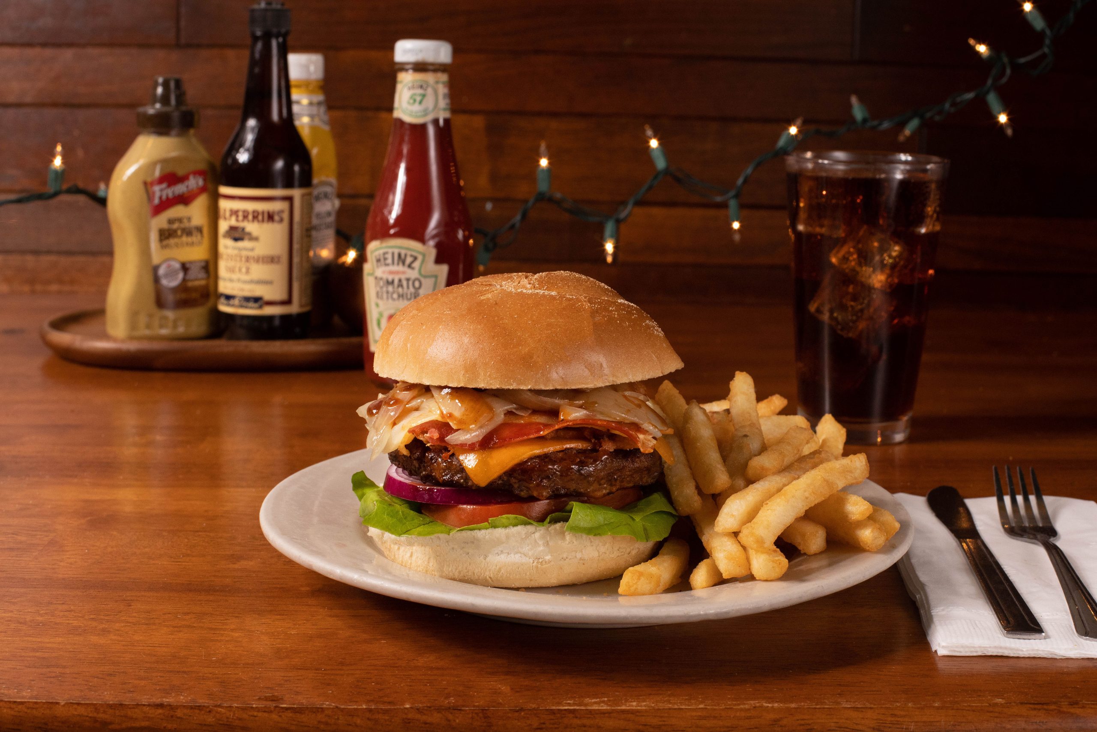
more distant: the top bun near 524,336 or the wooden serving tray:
the wooden serving tray
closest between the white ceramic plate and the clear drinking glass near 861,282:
the white ceramic plate
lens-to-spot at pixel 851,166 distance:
818 millimetres
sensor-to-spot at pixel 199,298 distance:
1027 millimetres
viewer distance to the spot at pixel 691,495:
669 millimetres
